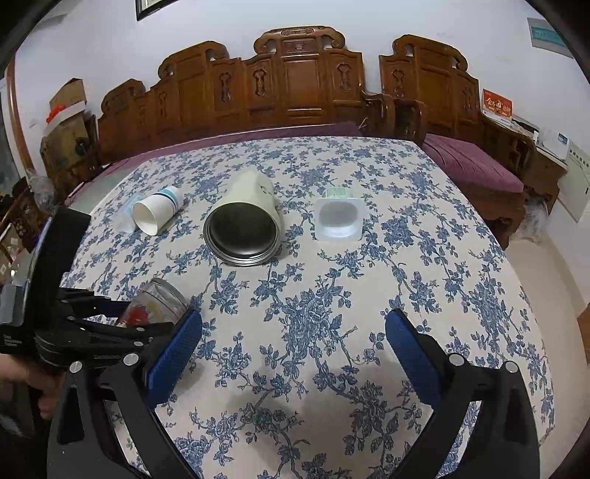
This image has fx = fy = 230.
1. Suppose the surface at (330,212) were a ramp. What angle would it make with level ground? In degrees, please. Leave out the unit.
83
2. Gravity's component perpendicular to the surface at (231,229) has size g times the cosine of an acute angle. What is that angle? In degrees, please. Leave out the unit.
69
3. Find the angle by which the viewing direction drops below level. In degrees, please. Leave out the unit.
42
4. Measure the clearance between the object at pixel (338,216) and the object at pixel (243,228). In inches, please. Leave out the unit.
1.7
